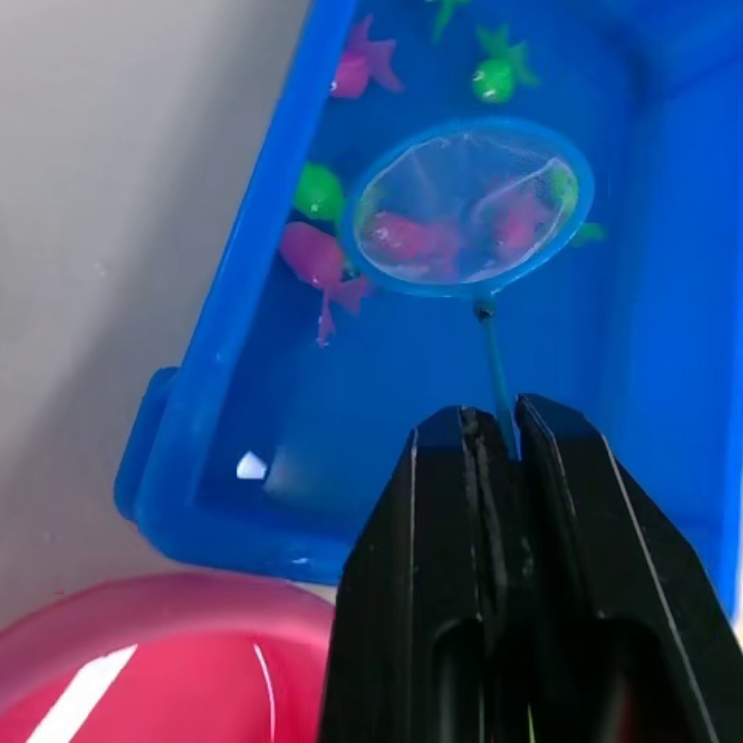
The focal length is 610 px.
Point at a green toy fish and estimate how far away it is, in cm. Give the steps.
Position in the image: (502, 70)
Edge pixels: (487, 30), (510, 97)
Apparent size = sqrt((510 - 487)^2 + (97 - 30)^2) = 71 px
Physical size: about 3.1 cm
Distance = focal length * physical size / apparent size = 610 * 3.1 / 71 = 26.6 cm
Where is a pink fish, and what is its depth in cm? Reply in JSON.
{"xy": [310, 251], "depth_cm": 19.5}
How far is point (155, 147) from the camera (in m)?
0.178
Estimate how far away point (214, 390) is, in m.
0.129
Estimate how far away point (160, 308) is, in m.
0.172
